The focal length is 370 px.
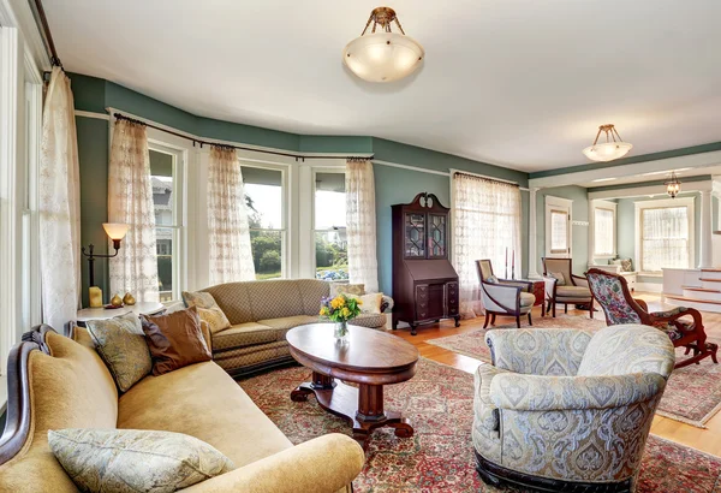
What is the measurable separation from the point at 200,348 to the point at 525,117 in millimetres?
4149

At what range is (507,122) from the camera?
450cm

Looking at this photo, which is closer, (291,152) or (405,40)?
(405,40)

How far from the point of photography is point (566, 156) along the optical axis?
6258 millimetres

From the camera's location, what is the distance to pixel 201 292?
3.70m

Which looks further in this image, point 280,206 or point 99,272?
point 280,206

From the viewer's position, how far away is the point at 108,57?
9.72 ft

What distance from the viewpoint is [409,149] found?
567 cm

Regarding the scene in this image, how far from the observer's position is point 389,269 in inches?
213

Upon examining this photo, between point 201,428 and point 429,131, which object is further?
point 429,131

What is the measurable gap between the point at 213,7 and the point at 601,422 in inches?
122

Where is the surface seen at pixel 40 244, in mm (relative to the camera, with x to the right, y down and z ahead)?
(-2187, -12, 2531)

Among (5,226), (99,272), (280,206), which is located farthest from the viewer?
(280,206)

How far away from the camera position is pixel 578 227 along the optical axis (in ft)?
28.7

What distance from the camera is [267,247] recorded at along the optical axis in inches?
189

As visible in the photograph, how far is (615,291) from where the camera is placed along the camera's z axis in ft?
11.8

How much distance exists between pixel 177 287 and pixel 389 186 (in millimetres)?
3104

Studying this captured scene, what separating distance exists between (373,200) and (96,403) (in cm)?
404

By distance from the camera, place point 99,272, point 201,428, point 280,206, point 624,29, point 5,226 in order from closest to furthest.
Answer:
point 201,428, point 5,226, point 624,29, point 99,272, point 280,206

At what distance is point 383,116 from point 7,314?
146 inches

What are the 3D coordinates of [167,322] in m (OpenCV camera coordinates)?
(-1.31, 0.52, 2.52)

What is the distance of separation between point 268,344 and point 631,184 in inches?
345

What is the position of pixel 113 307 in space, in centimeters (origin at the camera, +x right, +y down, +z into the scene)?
(-205, 50, 308)
